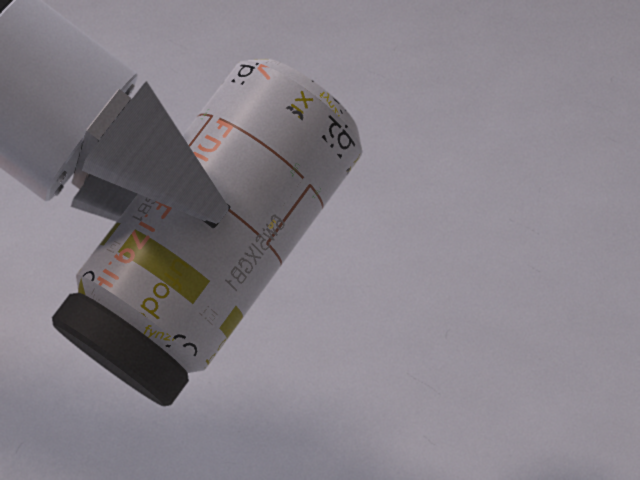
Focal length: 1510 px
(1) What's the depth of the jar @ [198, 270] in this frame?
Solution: about 21.5 inches
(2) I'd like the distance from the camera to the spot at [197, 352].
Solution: about 21.8 inches
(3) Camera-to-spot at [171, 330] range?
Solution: about 21.4 inches
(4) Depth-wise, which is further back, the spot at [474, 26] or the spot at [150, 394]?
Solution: the spot at [474, 26]
